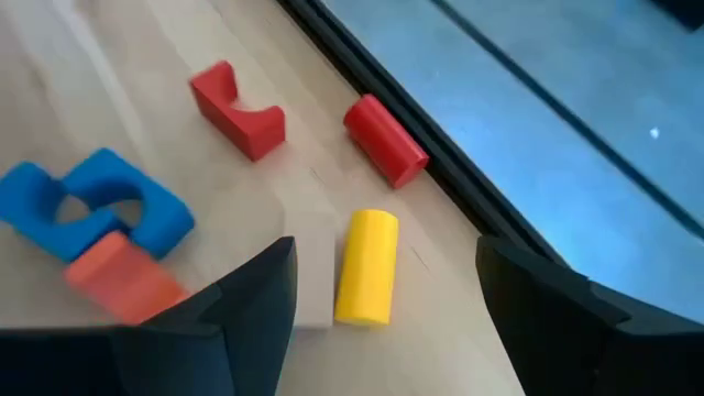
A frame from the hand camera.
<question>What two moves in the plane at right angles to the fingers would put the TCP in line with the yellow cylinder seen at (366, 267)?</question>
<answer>0.4 centimetres left, then 4.6 centimetres down</answer>
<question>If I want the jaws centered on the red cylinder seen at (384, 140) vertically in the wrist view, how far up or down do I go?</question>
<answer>0.9 centimetres up</answer>
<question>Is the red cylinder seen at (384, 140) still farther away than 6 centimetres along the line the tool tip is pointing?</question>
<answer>yes</answer>
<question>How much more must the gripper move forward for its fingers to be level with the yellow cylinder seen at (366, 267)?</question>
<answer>7.1 centimetres</answer>
